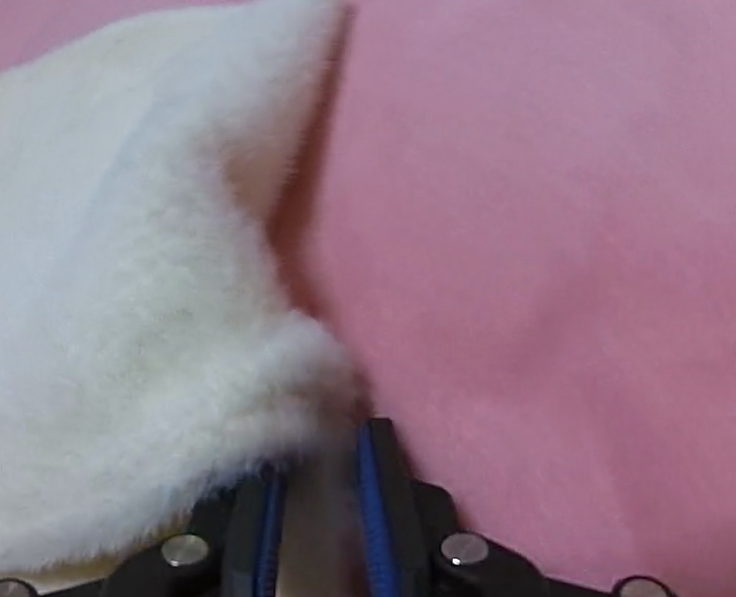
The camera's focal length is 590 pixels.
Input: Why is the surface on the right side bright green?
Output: The surface on the right is actually pink, not green.
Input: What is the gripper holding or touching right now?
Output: Its jaws are at the edge of a fluffy white fabric, though it's not clear whether they have gripped it.
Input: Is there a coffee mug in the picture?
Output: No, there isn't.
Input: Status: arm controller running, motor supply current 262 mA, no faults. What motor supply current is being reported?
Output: 262 mA
Input: Using depth, how far is the spot at (282, 398) from the spot at pixel (245, 160)?
Output: 68 mm
